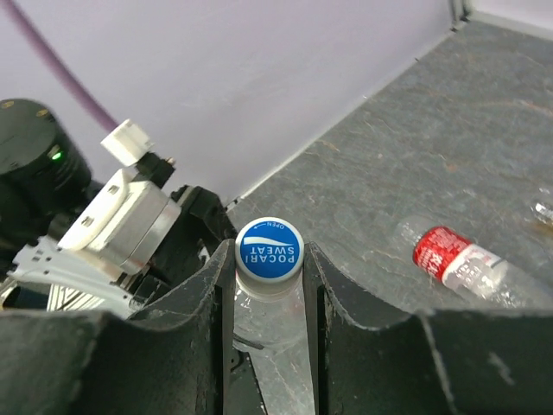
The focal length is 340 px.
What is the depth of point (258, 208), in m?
0.722
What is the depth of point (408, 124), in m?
0.622
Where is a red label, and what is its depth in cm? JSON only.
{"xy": [441, 245], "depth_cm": 41.3}
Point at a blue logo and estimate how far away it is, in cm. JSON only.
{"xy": [270, 248], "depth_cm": 13.8}
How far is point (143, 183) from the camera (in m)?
0.166
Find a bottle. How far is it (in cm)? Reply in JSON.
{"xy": [467, 268], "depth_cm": 38.6}
